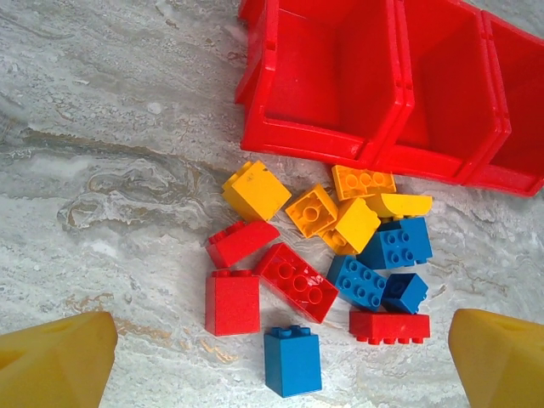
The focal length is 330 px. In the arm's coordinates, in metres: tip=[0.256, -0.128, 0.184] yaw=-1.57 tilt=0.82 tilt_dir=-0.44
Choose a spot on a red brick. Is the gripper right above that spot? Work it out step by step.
Red brick: at (232, 301)
Where the gripper would land: (184, 311)
Error right in the image ≈ 0.026 m
Error up in the image ≈ 0.007 m
Image right, in the arm's axes = (cos(yaw), sin(yaw)) = (cos(-1.57), sin(-1.57)) = (0.001, -1.000)
Image up, in the arm's axes = (-sin(yaw), cos(yaw)) = (1.000, 0.001)
Move = error right * image right + error up * image up = 0.026 * (0.001, -1.000) + 0.007 * (1.000, 0.001) = (0.007, -0.026) m
Target = tip + move = (0.256, -0.128) + (0.007, -0.026) = (0.263, -0.154) m
Distance to move = sqrt(0.007^2 + (-0.026)^2) = 0.027 m
Lined up (within 0.02 m)? 0.027 >= 0.02, so no
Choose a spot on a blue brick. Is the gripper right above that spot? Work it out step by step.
Blue brick: at (293, 361)
Where the gripper would land: (184, 311)
Error right in the image ≈ 0.073 m
Error up in the image ≈ -0.034 m
Image right, in the arm's axes = (cos(yaw), sin(yaw)) = (cos(-1.57), sin(-1.57)) = (0.001, -1.000)
Image up, in the arm's axes = (-sin(yaw), cos(yaw)) = (1.000, 0.001)
Move = error right * image right + error up * image up = 0.073 * (0.001, -1.000) + (-0.034) * (1.000, 0.001) = (-0.034, -0.073) m
Target = tip + move = (0.256, -0.128) + (-0.034, -0.073) = (0.222, -0.201) m
Distance to move = sqrt((-0.034)^2 + (-0.073)^2) = 0.081 m
Lined up (within 0.02 m)? 0.081 >= 0.02, so no
